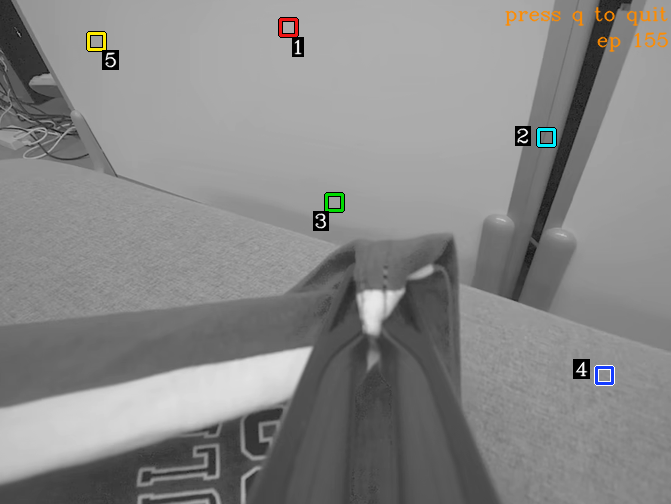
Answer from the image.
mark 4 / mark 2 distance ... 28 cm
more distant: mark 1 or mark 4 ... Mark 1
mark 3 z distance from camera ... 58 cm
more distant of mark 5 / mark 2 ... Mark 5
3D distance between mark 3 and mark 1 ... 24 cm
